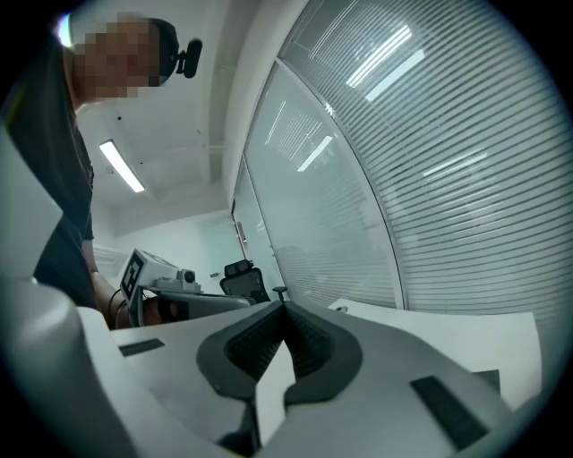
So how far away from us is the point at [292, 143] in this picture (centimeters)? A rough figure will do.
roughly 72 cm
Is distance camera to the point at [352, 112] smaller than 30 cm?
no
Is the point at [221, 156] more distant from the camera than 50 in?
yes
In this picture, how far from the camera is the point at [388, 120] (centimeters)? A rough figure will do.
roughly 30 cm
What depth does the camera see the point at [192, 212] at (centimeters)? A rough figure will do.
roughly 276 cm
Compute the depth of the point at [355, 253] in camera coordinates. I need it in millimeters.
roughly 557 mm
